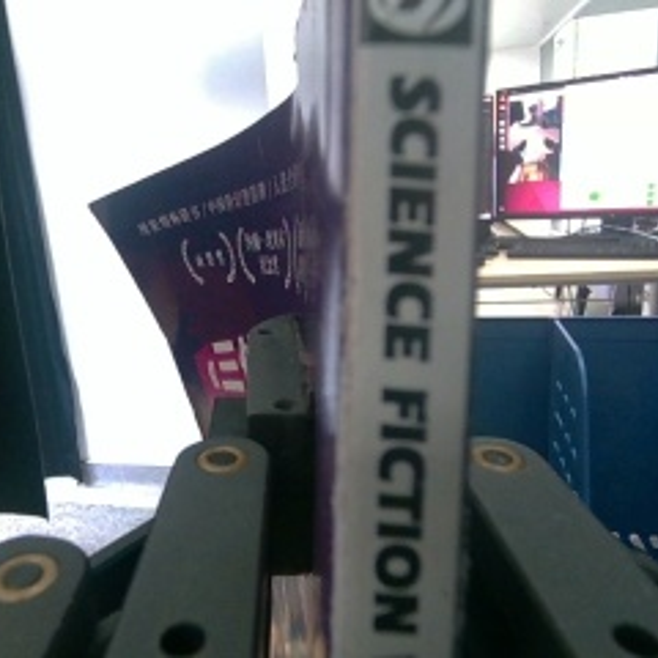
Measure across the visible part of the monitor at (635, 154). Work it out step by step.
True size: about 35.3 cm
Edges: (633, 71), (638, 213)
Size in pixels = sqrt((638 - 633)^2 + (213 - 71)^2) = 142 px
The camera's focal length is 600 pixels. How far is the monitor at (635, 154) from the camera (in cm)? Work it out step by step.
Distance from the camera = focal length * true size / size in pixels = 600 * 35.3 / 142 = 149.2 cm
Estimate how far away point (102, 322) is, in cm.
195.4
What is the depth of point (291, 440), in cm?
8.0
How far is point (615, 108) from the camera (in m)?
1.51
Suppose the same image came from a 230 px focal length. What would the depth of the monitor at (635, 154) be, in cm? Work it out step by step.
Distance from the camera = focal length * true size / size in pixels = 230 * 35.3 / 142 = 57.2 cm
